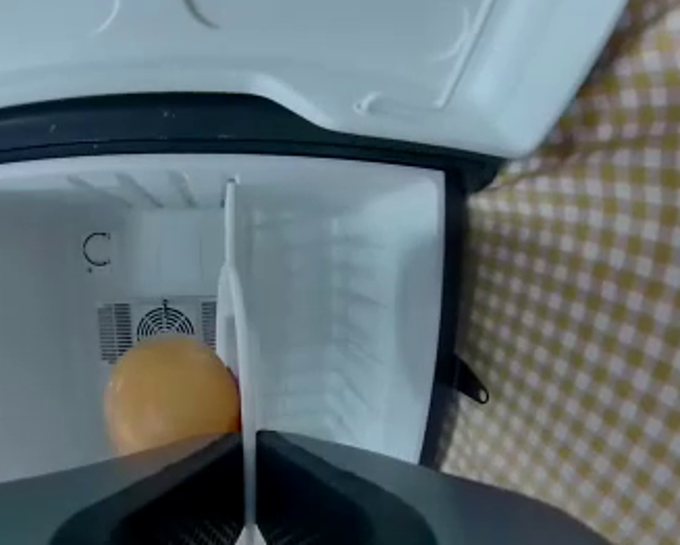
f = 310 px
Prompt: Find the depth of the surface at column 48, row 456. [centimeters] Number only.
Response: 22.5

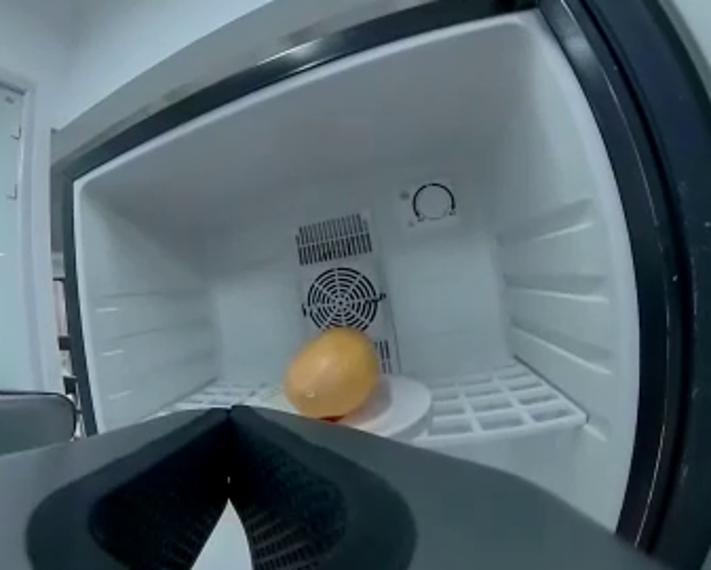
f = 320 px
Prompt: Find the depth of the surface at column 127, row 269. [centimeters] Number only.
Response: 25.6

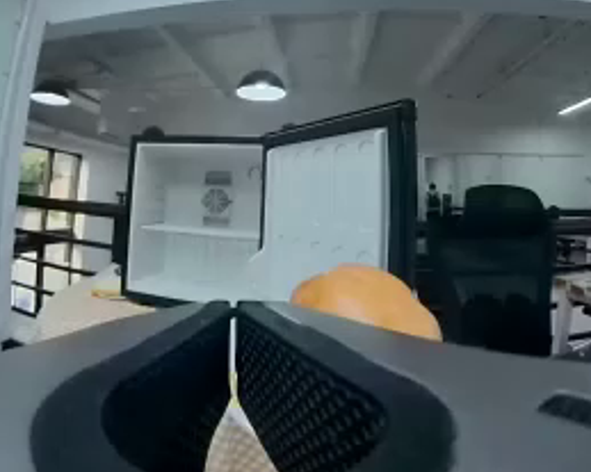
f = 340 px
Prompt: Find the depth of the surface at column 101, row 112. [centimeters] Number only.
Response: 446.3

